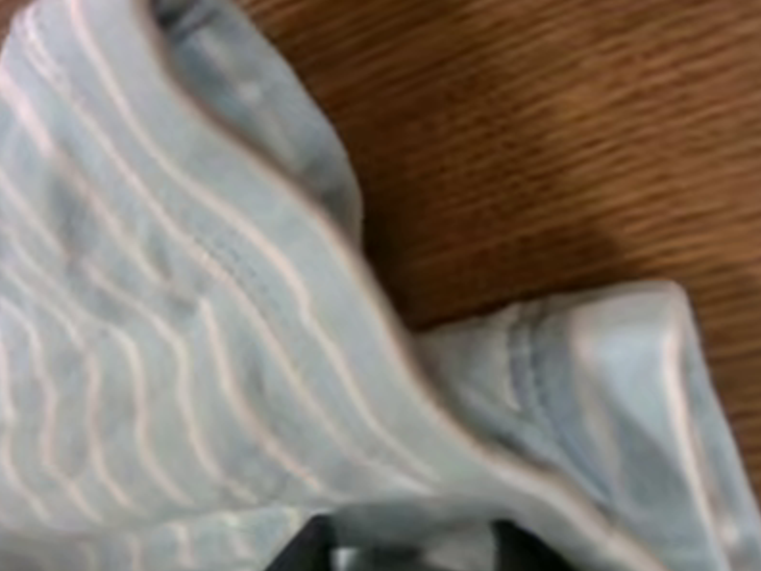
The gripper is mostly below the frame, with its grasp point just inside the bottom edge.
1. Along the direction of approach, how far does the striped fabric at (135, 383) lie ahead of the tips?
Something like 0.017m.
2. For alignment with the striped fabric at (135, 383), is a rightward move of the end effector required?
Nope.
